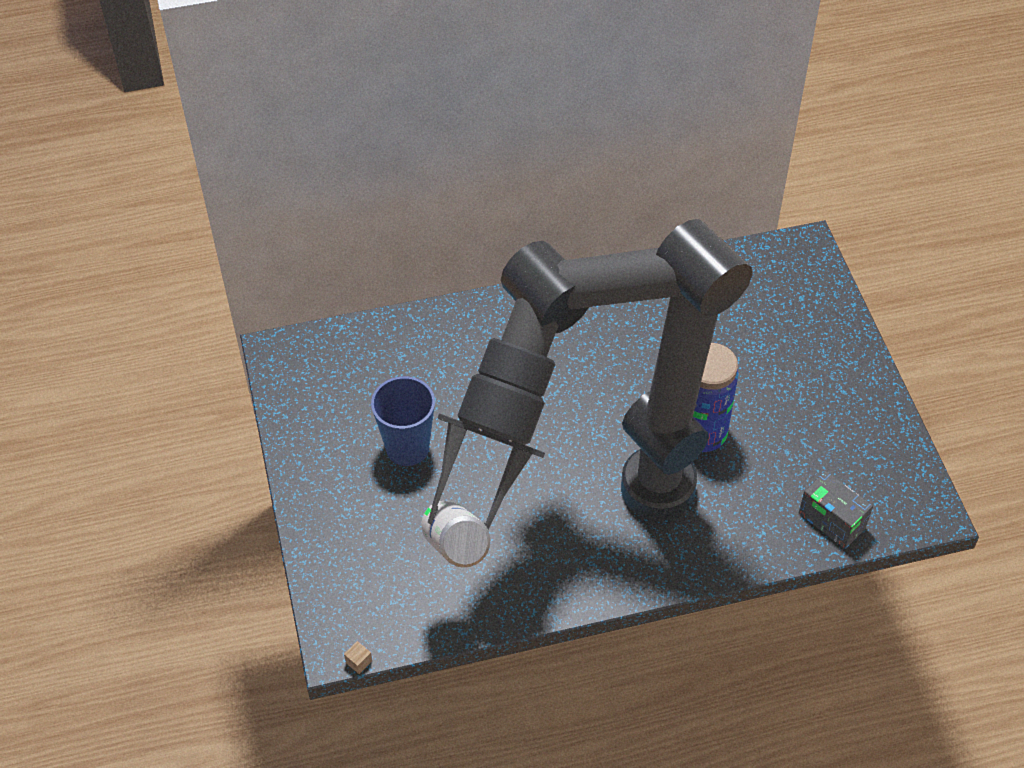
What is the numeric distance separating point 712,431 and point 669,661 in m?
0.733

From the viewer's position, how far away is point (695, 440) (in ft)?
6.009

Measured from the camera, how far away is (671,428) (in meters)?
1.809

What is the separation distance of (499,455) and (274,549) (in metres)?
0.825

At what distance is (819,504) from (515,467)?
1.314 ft

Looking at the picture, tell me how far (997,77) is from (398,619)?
207.4 cm

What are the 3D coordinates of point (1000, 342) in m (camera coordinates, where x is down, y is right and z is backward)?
(-0.075, 0.884, -2.944)

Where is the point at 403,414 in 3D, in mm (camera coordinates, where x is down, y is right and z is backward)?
(37, -132, -1985)

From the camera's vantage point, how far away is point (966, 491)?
275.7cm

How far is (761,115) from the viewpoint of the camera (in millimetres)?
2246

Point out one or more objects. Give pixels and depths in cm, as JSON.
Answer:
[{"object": "can", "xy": [457, 534], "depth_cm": 164.4}, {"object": "box", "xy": [835, 509], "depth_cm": 188.2}]

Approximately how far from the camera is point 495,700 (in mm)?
2536

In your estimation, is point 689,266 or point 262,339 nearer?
point 689,266

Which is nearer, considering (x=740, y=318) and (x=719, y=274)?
(x=719, y=274)

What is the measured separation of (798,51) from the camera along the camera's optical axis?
2.163m

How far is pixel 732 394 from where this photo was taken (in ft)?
6.261

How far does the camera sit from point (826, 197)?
3.154 meters
